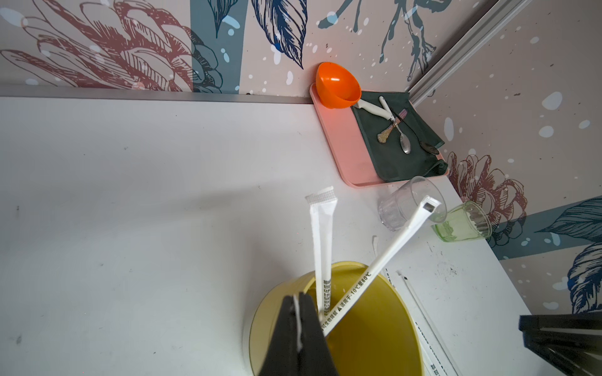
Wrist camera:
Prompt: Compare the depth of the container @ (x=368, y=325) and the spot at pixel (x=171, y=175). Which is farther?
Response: The spot at pixel (x=171, y=175).

